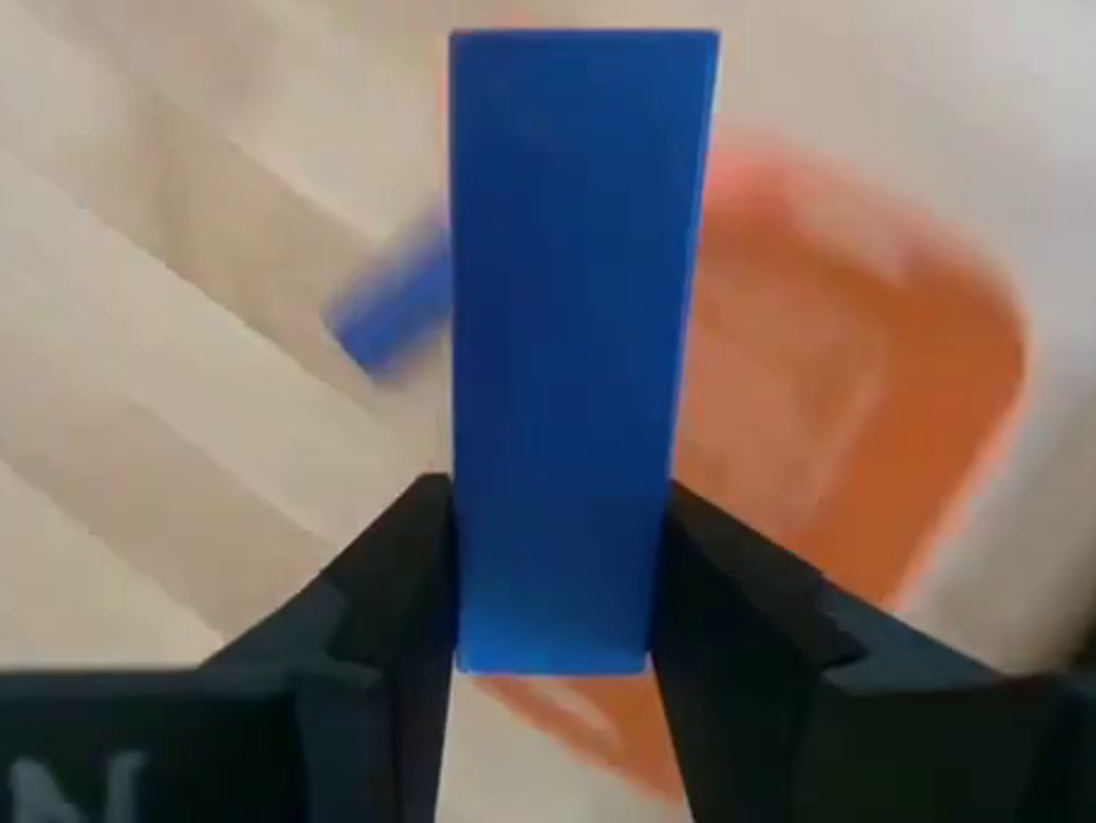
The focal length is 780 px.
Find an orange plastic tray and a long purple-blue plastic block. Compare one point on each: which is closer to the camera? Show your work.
Orange plastic tray: at (893, 416), depth ~ 21.7 cm
Long purple-blue plastic block: at (579, 344), depth ~ 8.1 cm
Depths: 8.1 < 21.7
Closer: long purple-blue plastic block
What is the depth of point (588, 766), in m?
0.230
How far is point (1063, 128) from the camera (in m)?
0.224
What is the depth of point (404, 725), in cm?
6.8
